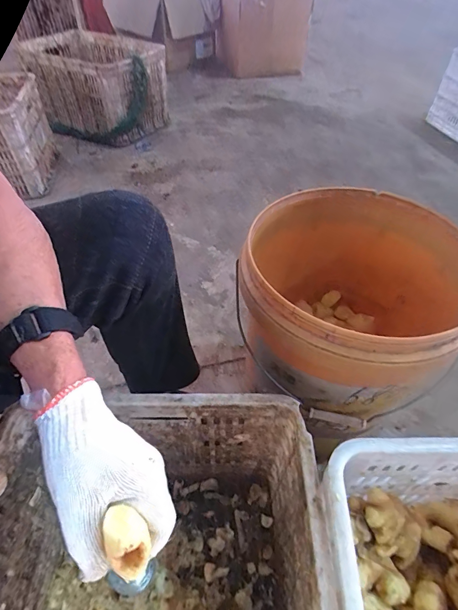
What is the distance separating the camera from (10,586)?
40.5cm

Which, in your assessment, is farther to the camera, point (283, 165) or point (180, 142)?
point (180, 142)

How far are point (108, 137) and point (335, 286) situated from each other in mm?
1218

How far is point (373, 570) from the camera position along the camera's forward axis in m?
0.435

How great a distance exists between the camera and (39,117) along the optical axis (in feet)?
4.106

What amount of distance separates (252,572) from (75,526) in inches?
15.65

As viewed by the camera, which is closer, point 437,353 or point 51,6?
point 437,353

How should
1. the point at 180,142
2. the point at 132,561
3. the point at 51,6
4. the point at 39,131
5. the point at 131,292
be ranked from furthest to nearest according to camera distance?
the point at 51,6 → the point at 180,142 → the point at 39,131 → the point at 131,292 → the point at 132,561

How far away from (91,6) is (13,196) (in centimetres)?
203.2

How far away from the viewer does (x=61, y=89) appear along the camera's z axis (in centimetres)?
143.1

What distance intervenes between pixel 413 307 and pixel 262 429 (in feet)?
1.138

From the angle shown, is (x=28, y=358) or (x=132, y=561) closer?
(x=132, y=561)

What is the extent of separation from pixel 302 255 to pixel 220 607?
57.6 centimetres

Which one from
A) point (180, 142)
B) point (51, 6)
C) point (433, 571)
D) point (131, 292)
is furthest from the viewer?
point (51, 6)

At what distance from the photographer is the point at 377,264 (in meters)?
0.630

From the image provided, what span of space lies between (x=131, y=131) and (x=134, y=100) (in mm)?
110

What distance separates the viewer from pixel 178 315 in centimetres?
49.9

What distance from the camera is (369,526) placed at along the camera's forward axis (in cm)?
45.4

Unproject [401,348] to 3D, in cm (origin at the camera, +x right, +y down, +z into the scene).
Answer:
(18.1, 4.6, 37.8)

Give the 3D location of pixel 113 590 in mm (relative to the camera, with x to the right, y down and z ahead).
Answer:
(-157, 387, 490)

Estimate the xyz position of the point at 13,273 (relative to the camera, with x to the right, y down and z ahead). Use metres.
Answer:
(-0.178, -0.026, 0.297)

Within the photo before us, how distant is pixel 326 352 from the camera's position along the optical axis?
0.398 m

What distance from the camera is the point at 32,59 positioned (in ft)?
4.645
